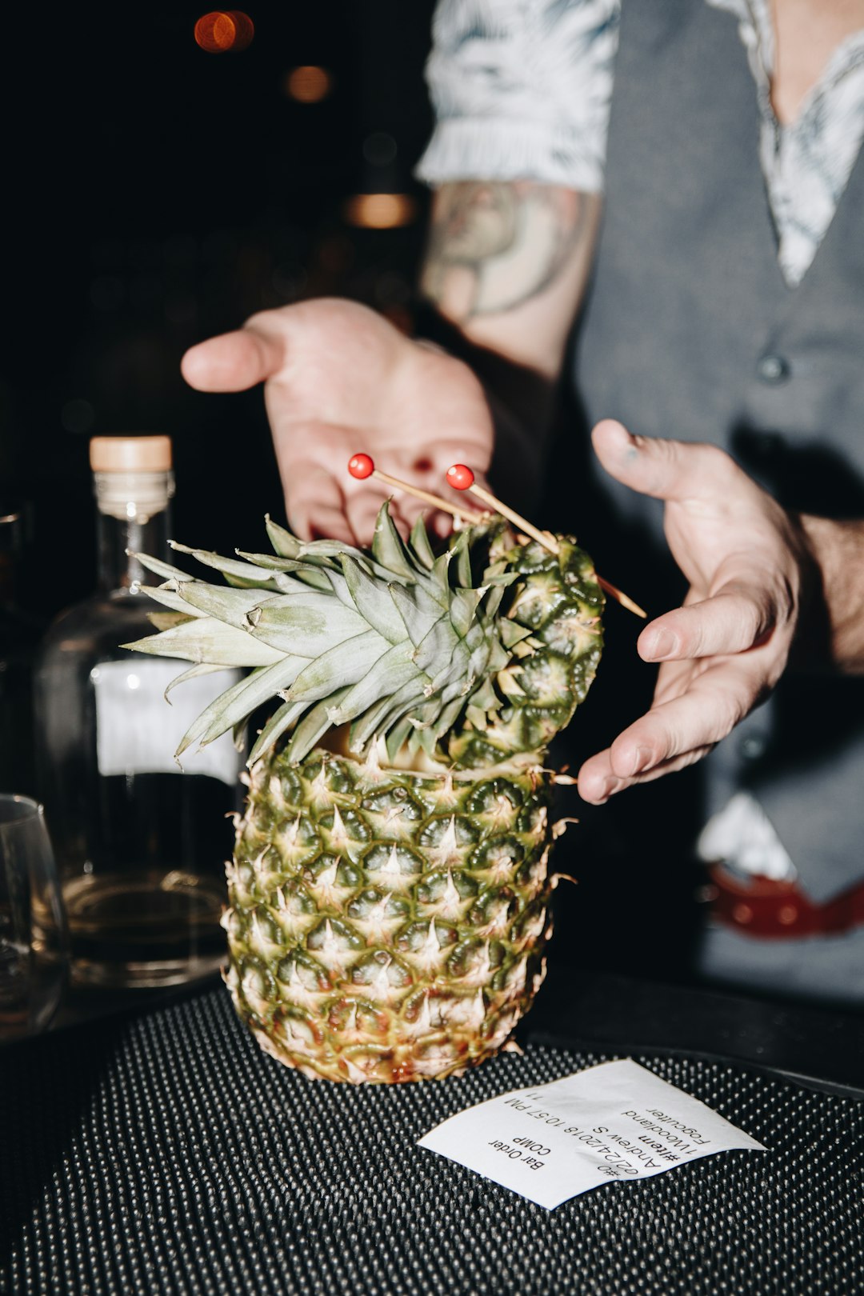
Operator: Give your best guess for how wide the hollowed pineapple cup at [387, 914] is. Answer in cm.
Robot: The width across the hollowed pineapple cup at [387, 914] works out to 13.5 cm.
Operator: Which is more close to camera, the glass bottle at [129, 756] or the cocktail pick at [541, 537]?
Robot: Of the two, the glass bottle at [129, 756] and the cocktail pick at [541, 537], the one nearest the camera is the cocktail pick.
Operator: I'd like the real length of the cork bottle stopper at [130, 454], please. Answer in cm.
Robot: Based on the photo, the length of the cork bottle stopper at [130, 454] is estimated at 3.4 cm.
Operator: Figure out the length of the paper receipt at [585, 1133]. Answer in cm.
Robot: The true length of the paper receipt at [585, 1133], not its pixel size, is 12.4 cm.
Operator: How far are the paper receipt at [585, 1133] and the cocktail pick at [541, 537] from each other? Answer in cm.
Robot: The paper receipt at [585, 1133] and the cocktail pick at [541, 537] sit about 22.0 cm from each other.
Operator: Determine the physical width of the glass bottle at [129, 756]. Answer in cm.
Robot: The real-world width of the glass bottle at [129, 756] is close to 9.0 cm.
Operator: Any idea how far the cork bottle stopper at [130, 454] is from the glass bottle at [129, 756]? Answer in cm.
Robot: The direct distance between the cork bottle stopper at [130, 454] and the glass bottle at [129, 756] works out to 15.0 cm.
